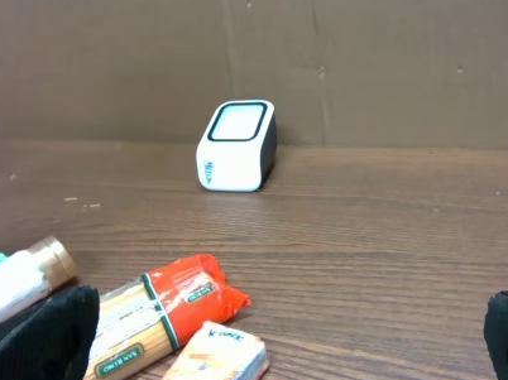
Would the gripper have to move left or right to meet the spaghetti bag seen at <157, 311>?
left
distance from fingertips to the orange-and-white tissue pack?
about 0.208 m
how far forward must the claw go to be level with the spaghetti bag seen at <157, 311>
about 0.164 m
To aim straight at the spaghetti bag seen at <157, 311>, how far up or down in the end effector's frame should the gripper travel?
down by 0.164 m
